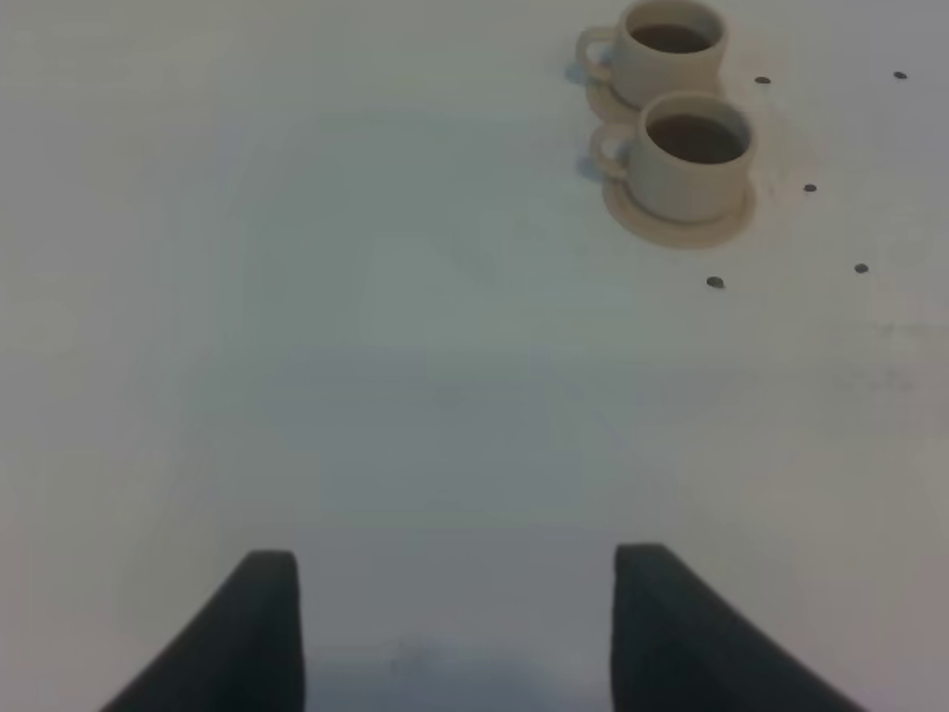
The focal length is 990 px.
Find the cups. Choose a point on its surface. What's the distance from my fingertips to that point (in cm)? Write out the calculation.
Where the fingertips would meet: pixel (461, 567), depth: about 12.4 cm
Cups: pixel (670, 45), depth: about 43.4 cm
Ahead = object depth - fingertip depth = 43.4 - 12.4 = 31.0 cm
Right of the fingertips: about 9.9 cm
Down from the fingertips: about -15.2 cm
Total distance = sqrt(ahead^2 + right^2 + down^2) = sqrt(31.0^2 + 9.9^2 + (-15.2)^2) = 35.9 cm
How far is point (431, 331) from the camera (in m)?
0.368
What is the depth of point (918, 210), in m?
0.408
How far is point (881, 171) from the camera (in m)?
0.421
